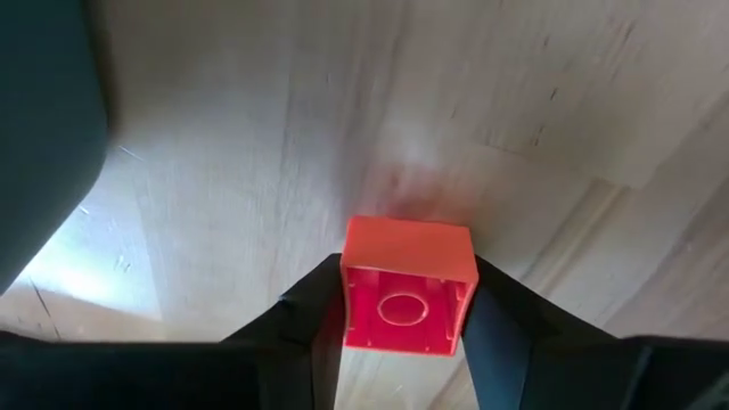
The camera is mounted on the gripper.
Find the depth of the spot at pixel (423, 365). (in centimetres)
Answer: That's 14.4 cm.
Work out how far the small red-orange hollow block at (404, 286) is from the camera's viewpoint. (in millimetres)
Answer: Maybe 92 mm.
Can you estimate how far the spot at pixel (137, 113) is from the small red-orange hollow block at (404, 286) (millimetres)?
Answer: They're about 85 mm apart.
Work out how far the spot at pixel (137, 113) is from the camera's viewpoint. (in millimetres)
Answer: Around 98 mm.
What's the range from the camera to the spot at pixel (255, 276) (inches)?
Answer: Looks like 5.1 in.
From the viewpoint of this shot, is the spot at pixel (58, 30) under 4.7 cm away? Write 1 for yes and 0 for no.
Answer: 0
